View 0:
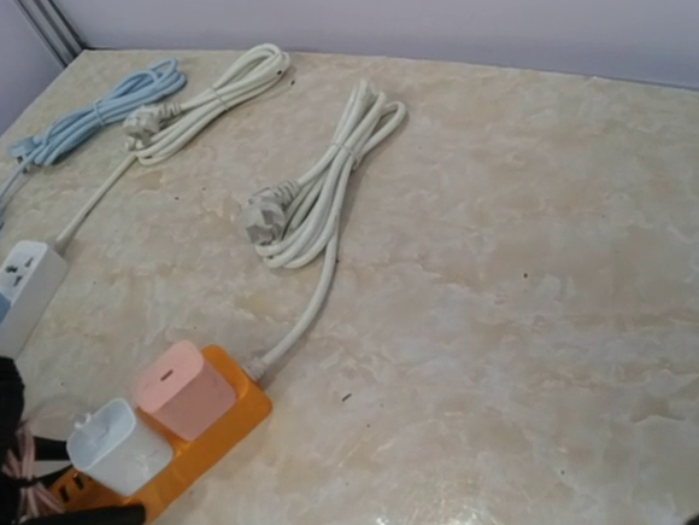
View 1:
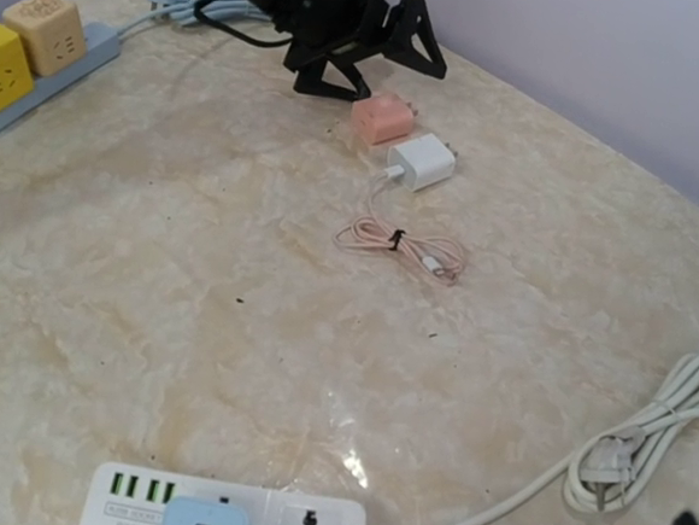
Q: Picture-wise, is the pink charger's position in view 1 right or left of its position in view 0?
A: Right
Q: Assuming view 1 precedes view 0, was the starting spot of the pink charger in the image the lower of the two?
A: No
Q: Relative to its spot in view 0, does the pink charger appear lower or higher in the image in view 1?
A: Higher
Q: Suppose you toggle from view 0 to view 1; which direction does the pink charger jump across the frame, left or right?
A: Right
